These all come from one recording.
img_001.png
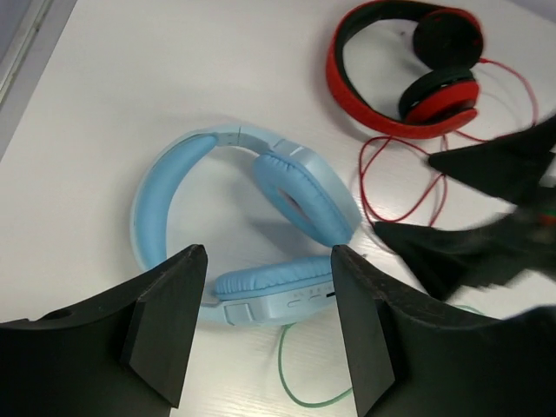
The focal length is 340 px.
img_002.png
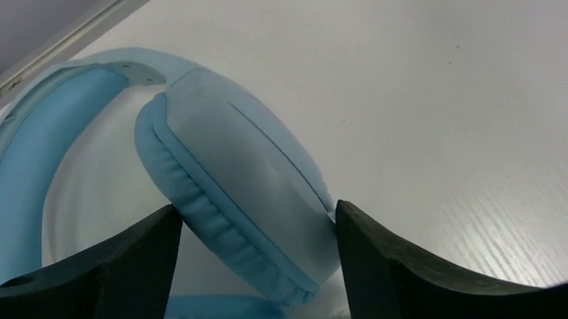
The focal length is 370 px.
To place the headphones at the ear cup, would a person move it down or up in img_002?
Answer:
Down.
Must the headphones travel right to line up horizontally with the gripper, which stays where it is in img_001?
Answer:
No.
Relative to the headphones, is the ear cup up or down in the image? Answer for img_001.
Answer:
Down.
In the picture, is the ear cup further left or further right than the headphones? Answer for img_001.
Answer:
Left.
